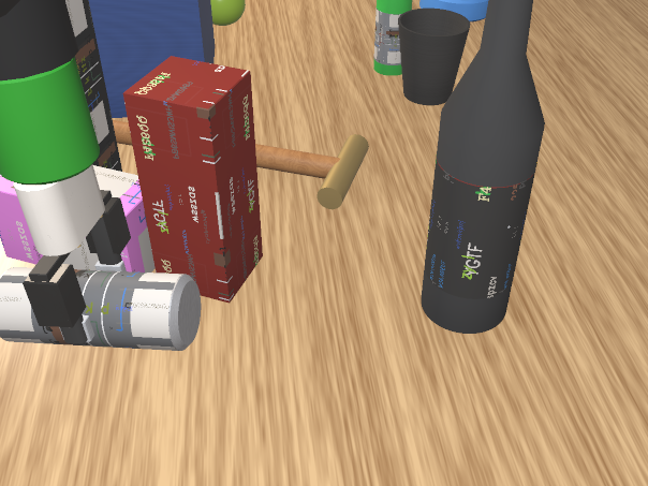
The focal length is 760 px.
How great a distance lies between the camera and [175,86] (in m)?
0.577

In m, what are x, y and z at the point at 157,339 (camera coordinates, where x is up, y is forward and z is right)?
(-0.065, 0.513, -0.111)

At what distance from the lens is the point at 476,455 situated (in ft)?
1.772

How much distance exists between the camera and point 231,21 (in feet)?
3.688

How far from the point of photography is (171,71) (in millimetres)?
597

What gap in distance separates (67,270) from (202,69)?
20.6 cm

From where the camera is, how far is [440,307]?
0.631m

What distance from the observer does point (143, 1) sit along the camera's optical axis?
83.9 cm

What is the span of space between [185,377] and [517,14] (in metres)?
0.364

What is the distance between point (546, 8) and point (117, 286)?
95.3 centimetres

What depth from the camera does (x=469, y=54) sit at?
42.31 inches

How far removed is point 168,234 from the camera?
2.106ft

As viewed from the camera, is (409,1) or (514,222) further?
(409,1)

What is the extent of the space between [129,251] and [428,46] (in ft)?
1.462

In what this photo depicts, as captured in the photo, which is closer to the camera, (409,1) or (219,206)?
(219,206)

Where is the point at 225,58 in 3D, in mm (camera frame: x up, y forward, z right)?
(254, 1055, -135)
